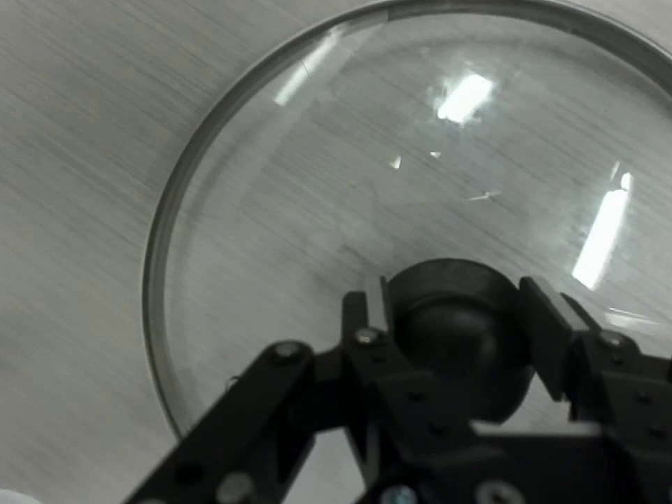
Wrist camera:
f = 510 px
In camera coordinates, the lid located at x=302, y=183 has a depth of 23.0 centimetres.
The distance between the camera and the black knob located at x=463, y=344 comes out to 15.0 centimetres.
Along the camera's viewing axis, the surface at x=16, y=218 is 26.2 centimetres out.
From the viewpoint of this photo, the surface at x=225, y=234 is 24.1 centimetres away.
